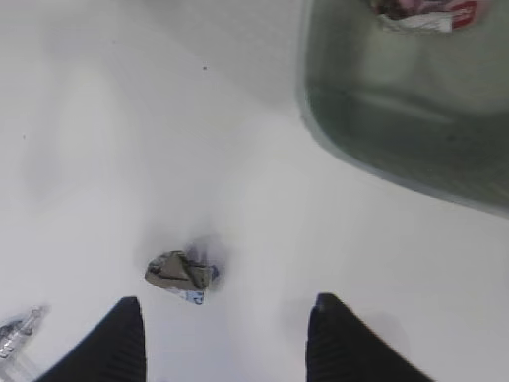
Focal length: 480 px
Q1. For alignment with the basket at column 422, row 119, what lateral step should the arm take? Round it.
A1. 4 in to the right

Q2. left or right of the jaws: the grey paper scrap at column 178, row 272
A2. left

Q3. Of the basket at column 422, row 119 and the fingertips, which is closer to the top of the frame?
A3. the basket at column 422, row 119

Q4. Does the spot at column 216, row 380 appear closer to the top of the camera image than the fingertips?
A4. no

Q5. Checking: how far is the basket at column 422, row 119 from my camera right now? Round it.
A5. about 10 in

